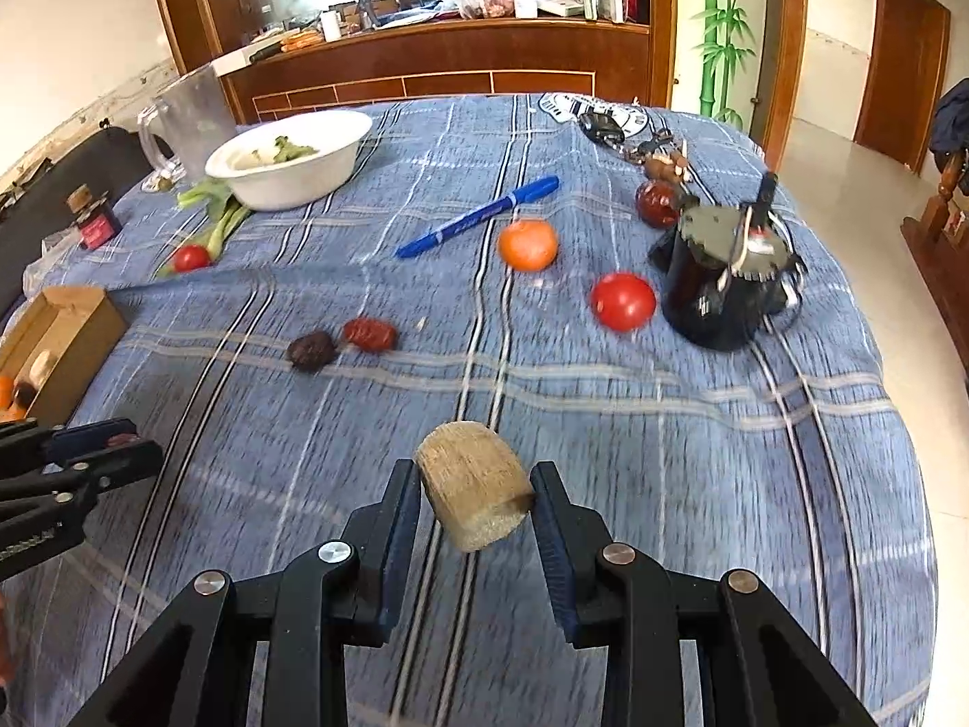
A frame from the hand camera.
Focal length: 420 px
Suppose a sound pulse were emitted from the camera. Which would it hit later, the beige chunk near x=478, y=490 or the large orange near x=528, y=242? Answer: the large orange
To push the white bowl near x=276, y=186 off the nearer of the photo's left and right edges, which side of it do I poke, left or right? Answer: right
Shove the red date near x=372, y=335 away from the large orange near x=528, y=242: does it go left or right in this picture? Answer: left
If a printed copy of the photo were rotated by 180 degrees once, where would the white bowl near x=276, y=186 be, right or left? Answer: right
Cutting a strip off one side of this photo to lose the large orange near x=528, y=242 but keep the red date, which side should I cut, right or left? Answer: right
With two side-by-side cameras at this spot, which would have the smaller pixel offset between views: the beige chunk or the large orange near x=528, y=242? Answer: the large orange
